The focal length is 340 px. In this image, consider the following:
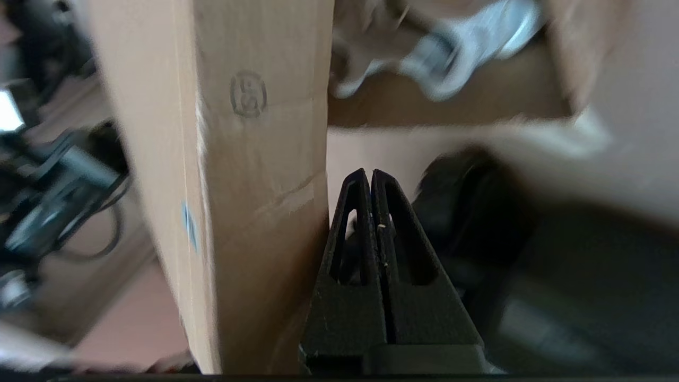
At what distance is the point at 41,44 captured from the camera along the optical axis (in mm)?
939

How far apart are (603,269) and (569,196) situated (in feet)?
0.38

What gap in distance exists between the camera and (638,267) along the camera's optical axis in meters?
0.29

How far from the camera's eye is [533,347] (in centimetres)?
24.9

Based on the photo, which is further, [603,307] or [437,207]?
[437,207]

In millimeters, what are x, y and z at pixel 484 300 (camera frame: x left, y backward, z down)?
(-114, -270, 86)

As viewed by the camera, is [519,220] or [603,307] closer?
[603,307]

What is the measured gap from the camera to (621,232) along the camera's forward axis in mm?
324

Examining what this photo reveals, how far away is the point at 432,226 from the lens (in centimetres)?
37.4

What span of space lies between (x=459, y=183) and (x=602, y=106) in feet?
0.49

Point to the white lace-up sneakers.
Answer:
[451,37]

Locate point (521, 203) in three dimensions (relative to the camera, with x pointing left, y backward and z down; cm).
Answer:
(-21.9, -41.1, 1.3)

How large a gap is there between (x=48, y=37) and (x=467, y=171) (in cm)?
118.2

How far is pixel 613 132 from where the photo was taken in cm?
32.6

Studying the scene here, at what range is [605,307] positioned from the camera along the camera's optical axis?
269mm

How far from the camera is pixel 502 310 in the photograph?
0.26 meters

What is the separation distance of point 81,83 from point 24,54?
13.5 cm
